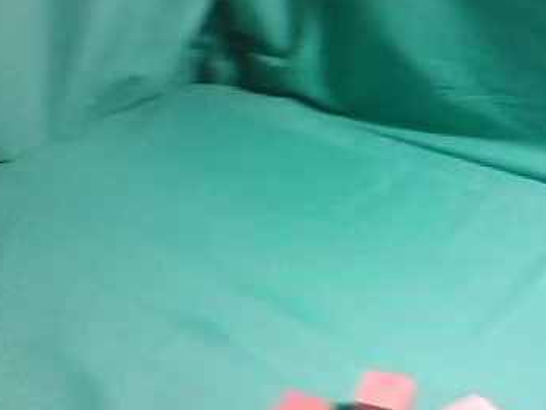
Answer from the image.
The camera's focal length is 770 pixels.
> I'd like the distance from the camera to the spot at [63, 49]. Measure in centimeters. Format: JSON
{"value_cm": 87.2}
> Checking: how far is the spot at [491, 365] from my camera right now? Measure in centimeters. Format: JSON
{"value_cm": 51.1}
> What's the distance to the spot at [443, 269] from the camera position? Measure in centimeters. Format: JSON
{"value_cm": 61.3}
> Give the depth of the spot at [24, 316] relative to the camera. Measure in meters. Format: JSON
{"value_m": 0.623}
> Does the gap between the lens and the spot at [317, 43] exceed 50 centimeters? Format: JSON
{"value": true}
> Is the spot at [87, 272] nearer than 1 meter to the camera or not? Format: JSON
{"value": true}
